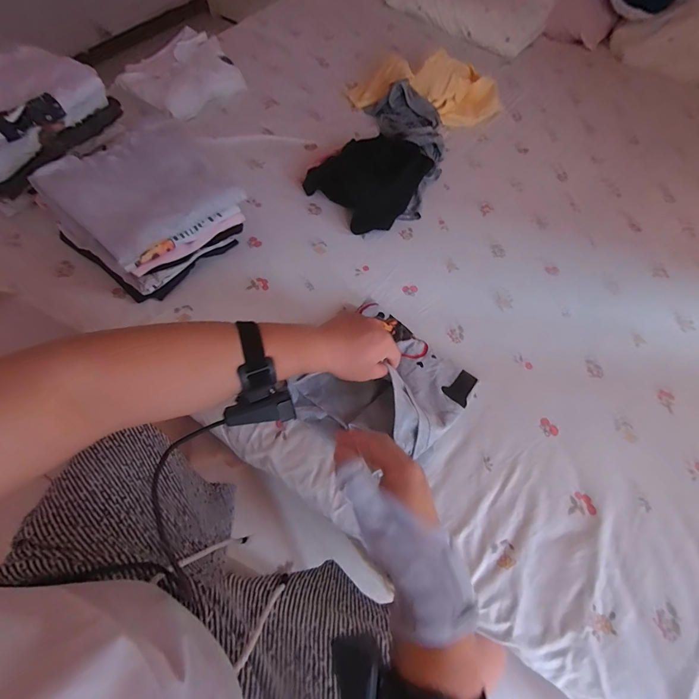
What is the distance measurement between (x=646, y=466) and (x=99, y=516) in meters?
0.73

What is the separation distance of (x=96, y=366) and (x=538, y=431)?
0.55 m

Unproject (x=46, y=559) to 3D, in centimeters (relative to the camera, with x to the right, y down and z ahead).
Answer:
(-33.0, 22.8, 38.8)

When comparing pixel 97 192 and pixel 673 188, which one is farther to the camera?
pixel 673 188

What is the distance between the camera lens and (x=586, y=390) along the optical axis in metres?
0.56

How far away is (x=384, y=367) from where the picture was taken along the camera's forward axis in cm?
46.1

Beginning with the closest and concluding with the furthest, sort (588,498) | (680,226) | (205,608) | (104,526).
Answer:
(205,608) < (104,526) < (588,498) < (680,226)

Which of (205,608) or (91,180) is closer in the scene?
(205,608)

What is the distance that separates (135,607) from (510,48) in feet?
4.72

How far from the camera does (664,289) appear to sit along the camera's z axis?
0.67 meters

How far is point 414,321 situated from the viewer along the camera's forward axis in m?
0.63

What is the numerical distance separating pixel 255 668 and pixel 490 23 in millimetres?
1517

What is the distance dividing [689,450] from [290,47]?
1360 millimetres

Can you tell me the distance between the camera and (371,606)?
48.7cm

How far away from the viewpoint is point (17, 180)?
60.4 cm

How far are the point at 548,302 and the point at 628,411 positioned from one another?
222 mm

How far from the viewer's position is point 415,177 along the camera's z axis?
73.6 centimetres

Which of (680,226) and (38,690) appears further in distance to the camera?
(680,226)

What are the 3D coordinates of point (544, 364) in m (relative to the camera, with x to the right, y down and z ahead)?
(0.321, 0.025, 0.586)

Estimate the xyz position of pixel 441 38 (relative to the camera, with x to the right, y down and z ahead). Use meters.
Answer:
(0.267, -0.897, 1.030)

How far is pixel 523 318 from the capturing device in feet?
2.08

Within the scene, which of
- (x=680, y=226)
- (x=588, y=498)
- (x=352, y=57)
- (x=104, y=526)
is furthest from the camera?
(x=352, y=57)

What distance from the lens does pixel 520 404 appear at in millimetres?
549
